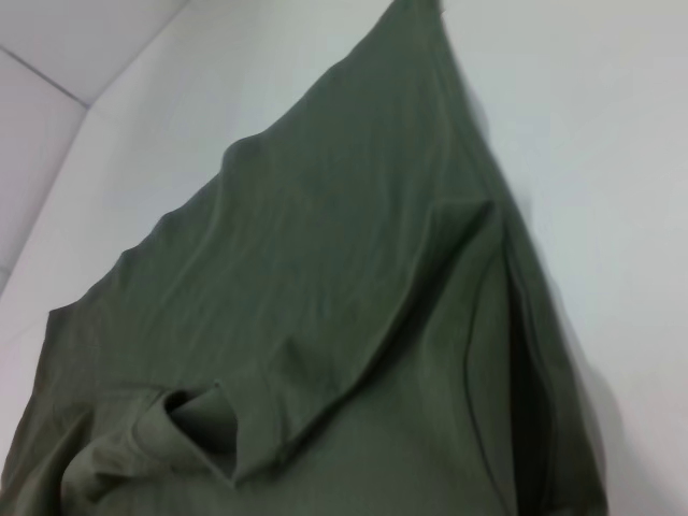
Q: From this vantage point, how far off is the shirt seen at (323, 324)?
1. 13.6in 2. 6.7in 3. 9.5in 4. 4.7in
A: 1.
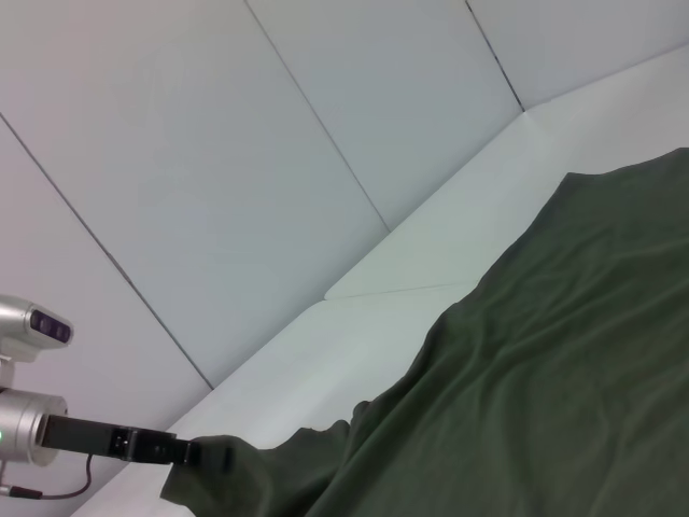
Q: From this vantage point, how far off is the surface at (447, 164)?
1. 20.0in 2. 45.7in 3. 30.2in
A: 2.
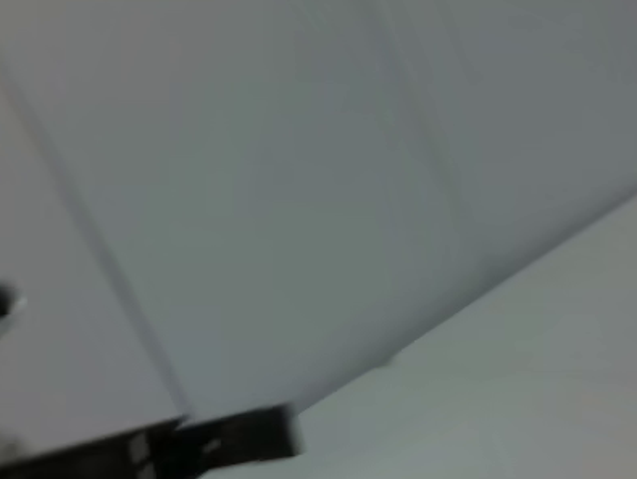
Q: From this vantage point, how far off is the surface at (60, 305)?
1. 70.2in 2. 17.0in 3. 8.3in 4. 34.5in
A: 4.
